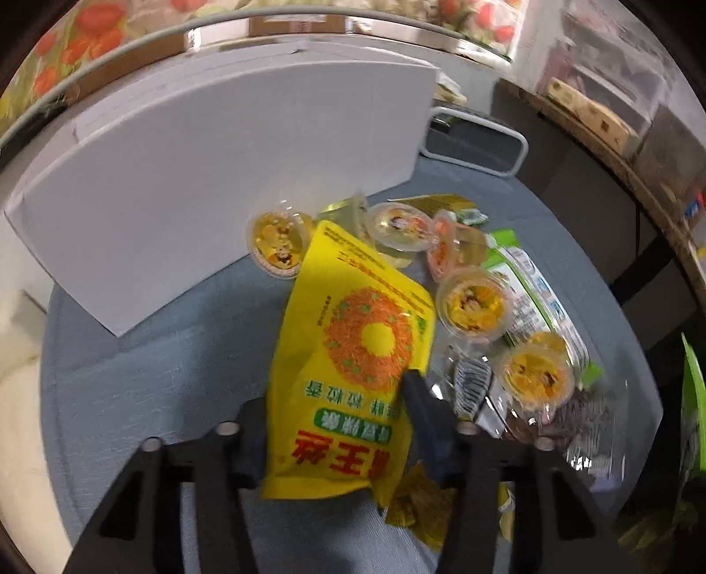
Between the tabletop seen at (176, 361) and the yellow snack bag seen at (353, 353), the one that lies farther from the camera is the tabletop.
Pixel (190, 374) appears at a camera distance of 0.13 m.
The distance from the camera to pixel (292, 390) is 0.10 m.
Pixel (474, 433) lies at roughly 0.07 m from the camera.
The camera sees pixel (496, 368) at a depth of 0.14 m.
